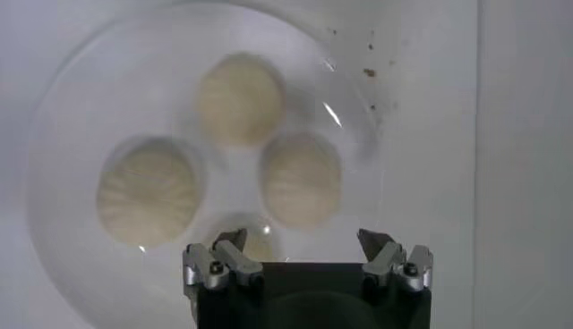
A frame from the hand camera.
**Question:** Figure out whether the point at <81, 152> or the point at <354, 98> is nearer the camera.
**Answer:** point at <81, 152>

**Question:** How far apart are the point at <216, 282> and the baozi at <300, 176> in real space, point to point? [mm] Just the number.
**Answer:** 169

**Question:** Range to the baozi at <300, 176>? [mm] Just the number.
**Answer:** 297

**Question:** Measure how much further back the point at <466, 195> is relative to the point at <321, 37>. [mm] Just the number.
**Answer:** 46

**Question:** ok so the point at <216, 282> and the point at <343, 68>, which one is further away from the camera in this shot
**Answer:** point at <343, 68>

